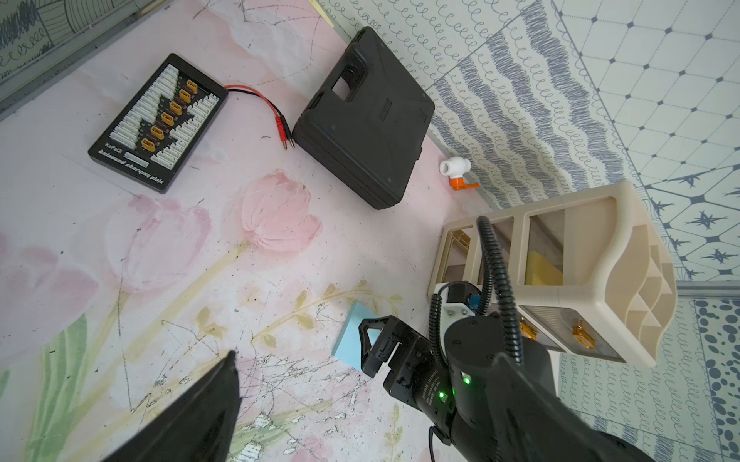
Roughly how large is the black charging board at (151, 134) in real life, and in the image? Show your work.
True size ≈ 14.3 cm
Endpoints: (124, 174), (198, 69)
Size in pixels = √((198 - 124)² + (174 - 69)²) = 128 px
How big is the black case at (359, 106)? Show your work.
True size ≈ 18.6 cm
Endpoints: (326, 79), (419, 156)
Size in pixels = √((419 - 326)² + (156 - 79)²) = 121 px
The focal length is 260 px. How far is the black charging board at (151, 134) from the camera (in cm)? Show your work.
Distance = focal length × true size / size in pixels = 260 × 14.3 / 128 = 29.0 cm
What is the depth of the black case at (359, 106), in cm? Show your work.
Distance = focal length × true size / size in pixels = 260 × 18.6 / 121 = 40.0 cm
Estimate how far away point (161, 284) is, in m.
0.274
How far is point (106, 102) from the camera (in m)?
0.273
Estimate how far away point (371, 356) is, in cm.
28.6
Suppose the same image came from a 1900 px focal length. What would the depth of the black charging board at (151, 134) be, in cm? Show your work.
Distance = focal length × true size / size in pixels = 1900 × 14.3 / 128 = 212.3 cm
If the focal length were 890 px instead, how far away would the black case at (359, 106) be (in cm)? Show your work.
Distance = focal length × true size / size in pixels = 890 × 18.6 / 121 = 136.8 cm
